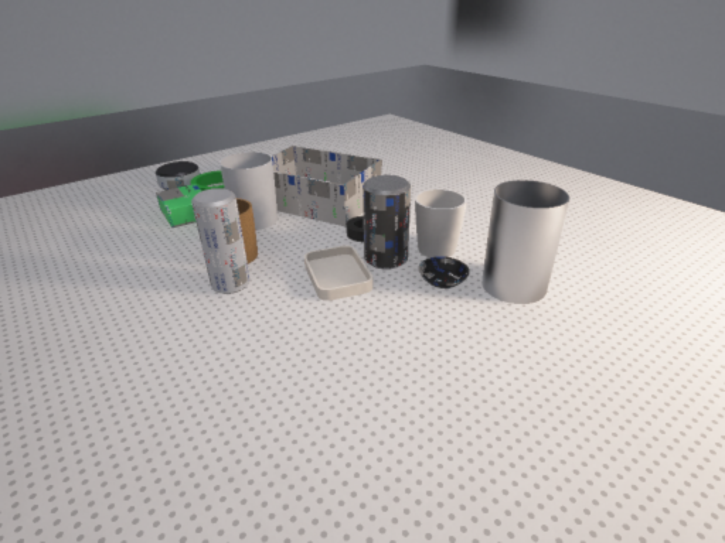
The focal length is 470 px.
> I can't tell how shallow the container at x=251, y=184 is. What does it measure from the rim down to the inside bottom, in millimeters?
106 mm
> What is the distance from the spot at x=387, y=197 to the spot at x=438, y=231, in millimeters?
102 mm
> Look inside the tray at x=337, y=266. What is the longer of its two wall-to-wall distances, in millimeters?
101 mm
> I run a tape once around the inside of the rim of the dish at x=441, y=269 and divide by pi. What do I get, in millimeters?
61 mm
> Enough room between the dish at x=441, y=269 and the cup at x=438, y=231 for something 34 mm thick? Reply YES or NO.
NO
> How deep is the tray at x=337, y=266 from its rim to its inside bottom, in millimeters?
14 mm
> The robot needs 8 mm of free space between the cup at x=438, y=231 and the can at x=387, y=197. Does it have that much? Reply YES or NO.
YES
